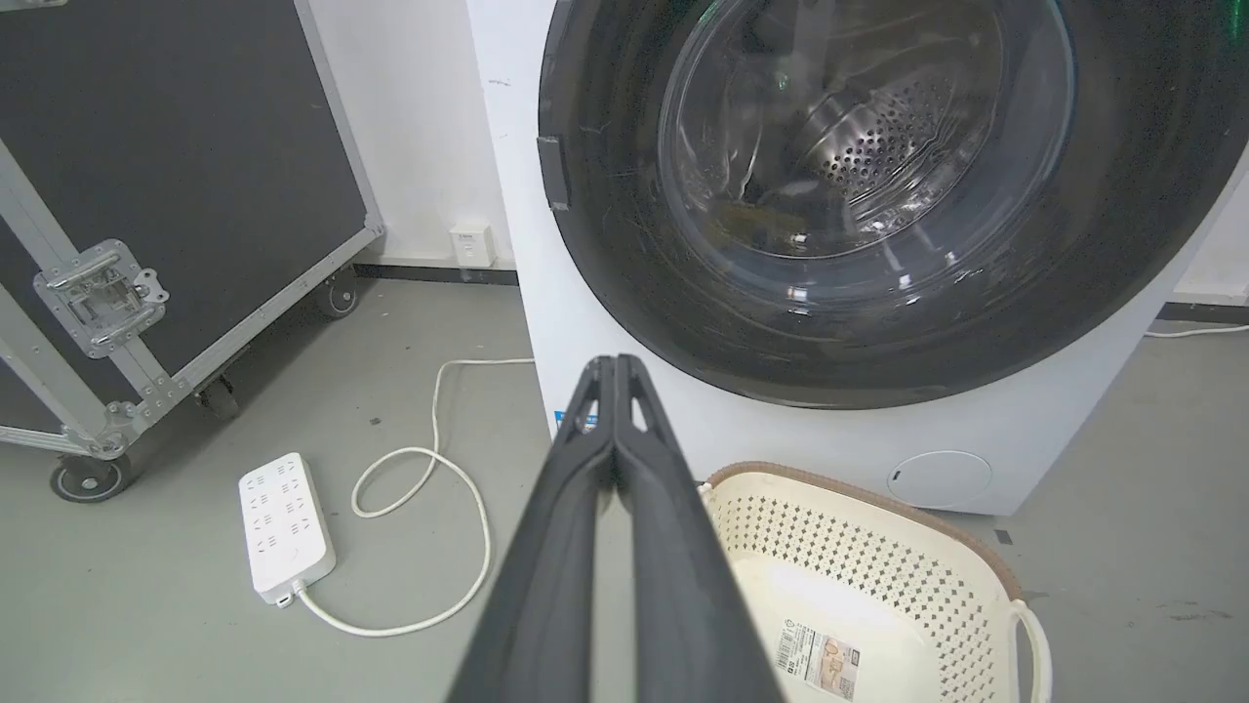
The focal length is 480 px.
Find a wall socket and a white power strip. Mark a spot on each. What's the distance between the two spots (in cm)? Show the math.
Wall socket: at (470, 235), depth: about 115.2 cm
White power strip: at (293, 558), depth: about 61.9 cm
Difference in the image plane: about 54.7 cm
Depth difference = 115.2 - 61.9 = 53.3 cm
Straight-line distance = sqrt(difference in the image plane^2 + depth difference^2) = sqrt(54.7^2 + 53.3^2) = 76.4 cm
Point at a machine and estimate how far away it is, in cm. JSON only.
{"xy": [865, 203], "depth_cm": 43.6}
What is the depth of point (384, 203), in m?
1.174
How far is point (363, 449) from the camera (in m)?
0.811
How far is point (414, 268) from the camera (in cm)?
128.0
